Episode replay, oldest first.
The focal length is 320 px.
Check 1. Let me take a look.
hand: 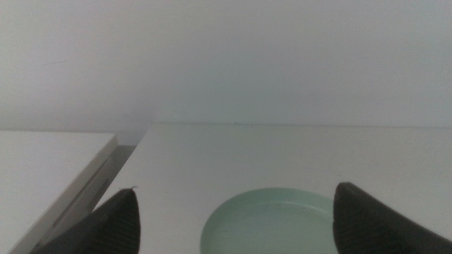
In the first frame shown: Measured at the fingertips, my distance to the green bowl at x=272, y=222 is 11.1 in.
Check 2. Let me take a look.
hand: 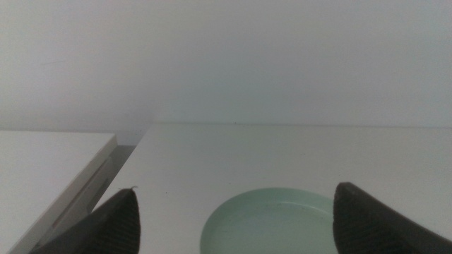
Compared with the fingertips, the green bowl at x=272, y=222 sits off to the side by 2.0 in right.
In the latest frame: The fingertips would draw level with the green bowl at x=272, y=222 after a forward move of 8.5 in.
